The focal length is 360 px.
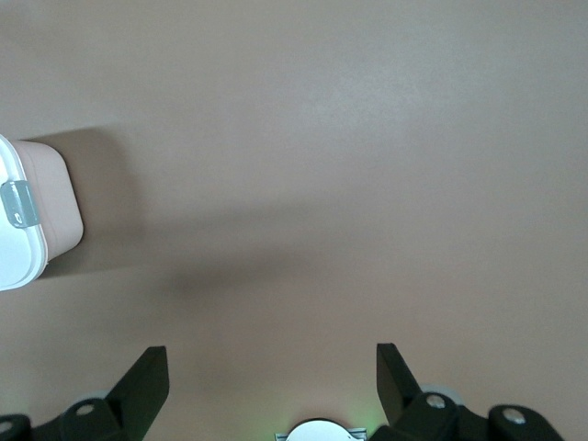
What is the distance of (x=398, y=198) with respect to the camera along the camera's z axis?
613 mm

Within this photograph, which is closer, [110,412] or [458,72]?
[110,412]

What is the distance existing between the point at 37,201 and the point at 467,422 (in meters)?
0.617

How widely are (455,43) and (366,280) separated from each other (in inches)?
16.45

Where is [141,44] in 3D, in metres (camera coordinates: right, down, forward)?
(-0.258, -0.295, 0.585)

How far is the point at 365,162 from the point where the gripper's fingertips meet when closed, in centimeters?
48.5

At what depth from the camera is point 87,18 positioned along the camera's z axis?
0.581m

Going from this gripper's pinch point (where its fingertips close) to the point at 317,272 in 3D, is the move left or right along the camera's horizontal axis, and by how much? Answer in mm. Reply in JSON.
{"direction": "right", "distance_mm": 50}

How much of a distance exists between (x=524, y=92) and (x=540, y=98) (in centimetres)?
2.9

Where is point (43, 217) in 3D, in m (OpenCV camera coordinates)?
(-0.387, -0.007, 0.540)

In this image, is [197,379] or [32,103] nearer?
[32,103]

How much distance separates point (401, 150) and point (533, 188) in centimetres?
23.2

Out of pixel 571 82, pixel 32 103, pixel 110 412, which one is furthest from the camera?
pixel 32 103

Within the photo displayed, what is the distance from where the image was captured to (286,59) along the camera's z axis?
576 millimetres

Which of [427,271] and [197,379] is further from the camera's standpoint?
[197,379]

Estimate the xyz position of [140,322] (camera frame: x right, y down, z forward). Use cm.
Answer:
(-30.8, 19.9, 69.7)

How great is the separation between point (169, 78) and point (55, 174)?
24.9 cm

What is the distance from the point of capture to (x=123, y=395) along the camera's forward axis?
0.375 ft

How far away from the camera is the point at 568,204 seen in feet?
1.957

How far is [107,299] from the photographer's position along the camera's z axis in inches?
27.18

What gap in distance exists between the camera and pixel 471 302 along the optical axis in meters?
0.645

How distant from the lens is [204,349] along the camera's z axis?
2.299ft

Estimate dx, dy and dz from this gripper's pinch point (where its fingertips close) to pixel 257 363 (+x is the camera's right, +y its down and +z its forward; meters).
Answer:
(-0.065, 0.219, 0.536)

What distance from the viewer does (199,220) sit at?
645mm

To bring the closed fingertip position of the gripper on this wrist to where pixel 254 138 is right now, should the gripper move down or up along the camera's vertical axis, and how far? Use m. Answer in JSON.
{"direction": "up", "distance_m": 0.203}

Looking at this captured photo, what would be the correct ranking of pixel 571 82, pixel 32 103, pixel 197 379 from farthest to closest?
pixel 197 379, pixel 32 103, pixel 571 82

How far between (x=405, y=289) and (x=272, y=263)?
9.76 inches
